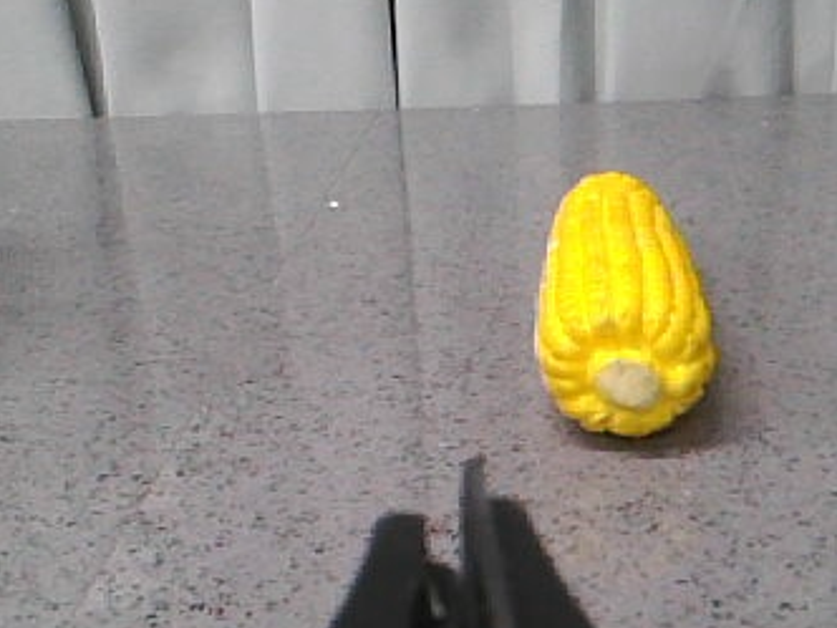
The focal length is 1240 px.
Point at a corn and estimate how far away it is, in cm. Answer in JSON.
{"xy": [621, 306], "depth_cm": 34.5}
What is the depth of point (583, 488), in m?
0.337
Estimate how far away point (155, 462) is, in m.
0.365
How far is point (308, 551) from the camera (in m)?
0.317
